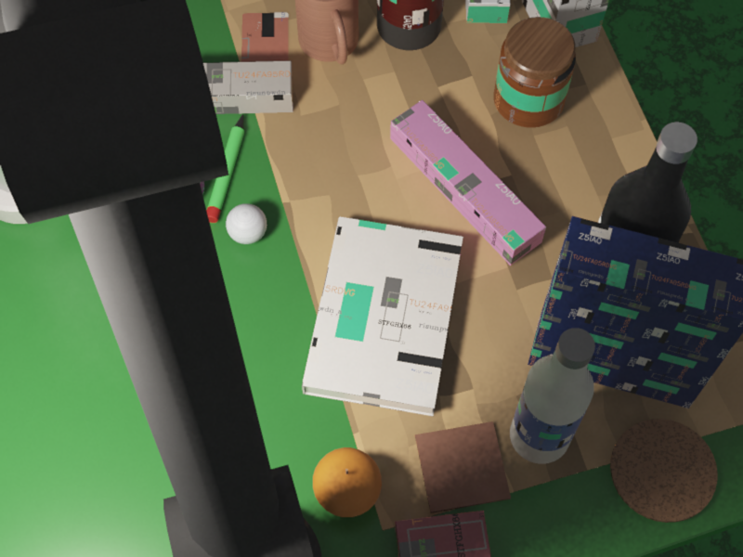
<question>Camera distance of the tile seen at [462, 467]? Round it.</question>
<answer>1.2 metres</answer>
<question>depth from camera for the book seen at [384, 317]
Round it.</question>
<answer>1.2 metres</answer>
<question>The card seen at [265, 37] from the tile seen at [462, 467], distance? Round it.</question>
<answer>0.6 metres</answer>
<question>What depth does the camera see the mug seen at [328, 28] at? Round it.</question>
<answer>1.3 metres</answer>
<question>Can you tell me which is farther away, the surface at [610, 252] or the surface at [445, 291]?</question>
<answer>the surface at [445, 291]</answer>
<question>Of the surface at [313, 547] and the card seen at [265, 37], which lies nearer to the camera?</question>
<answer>the surface at [313, 547]</answer>
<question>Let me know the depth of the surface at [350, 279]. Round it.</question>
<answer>1.2 metres</answer>
